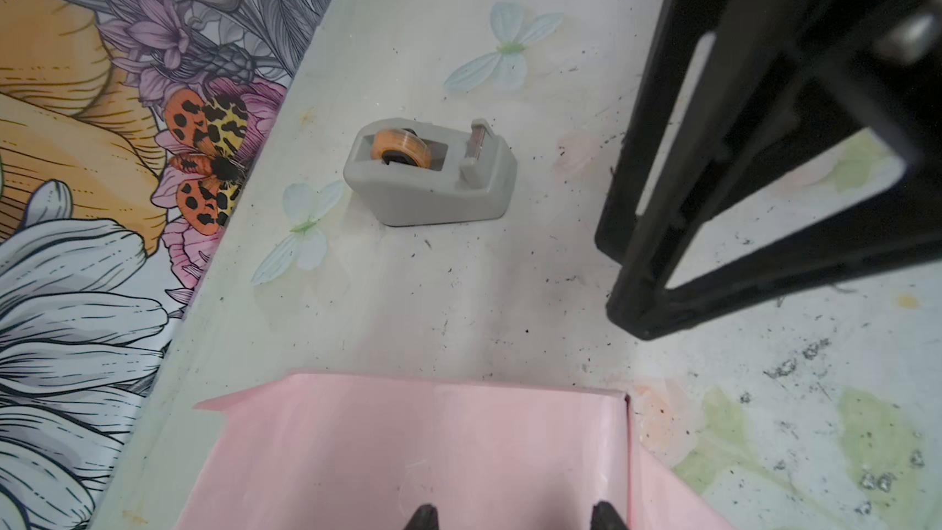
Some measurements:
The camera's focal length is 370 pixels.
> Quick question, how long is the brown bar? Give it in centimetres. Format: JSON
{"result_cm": null}
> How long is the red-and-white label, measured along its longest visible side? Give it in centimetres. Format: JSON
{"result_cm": null}
